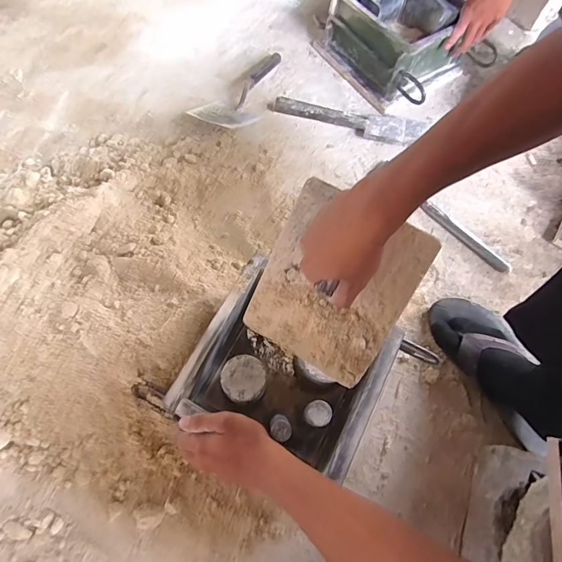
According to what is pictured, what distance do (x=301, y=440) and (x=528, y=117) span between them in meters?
0.472

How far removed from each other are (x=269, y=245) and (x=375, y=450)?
0.381m

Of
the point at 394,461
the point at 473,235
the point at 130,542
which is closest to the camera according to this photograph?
the point at 130,542

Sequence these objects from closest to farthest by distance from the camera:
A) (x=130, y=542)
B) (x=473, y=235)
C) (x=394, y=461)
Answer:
(x=130, y=542) < (x=394, y=461) < (x=473, y=235)

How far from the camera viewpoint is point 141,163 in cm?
72.1

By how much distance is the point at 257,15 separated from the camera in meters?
0.930

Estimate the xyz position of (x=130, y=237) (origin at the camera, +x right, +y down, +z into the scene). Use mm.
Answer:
(-248, -72, 641)

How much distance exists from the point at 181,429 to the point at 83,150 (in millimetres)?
580

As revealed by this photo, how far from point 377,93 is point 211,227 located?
46.9 cm

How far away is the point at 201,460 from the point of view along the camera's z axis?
0.446m

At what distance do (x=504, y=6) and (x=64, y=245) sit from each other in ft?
3.052

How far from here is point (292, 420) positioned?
0.569 m

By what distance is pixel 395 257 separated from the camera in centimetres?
43.4

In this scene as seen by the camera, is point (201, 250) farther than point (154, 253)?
Yes

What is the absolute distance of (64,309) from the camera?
1.787ft

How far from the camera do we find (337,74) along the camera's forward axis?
0.876 meters

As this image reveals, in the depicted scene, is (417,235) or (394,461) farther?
(394,461)

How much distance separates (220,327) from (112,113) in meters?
0.558

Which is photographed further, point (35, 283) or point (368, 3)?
point (368, 3)

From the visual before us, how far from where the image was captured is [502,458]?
0.522 m

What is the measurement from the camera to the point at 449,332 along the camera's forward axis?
62.7cm

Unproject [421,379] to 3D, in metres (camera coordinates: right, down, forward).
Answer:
(0.228, 0.161, 0.632)

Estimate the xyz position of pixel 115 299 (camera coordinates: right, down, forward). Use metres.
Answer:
(-0.253, 0.028, 0.594)
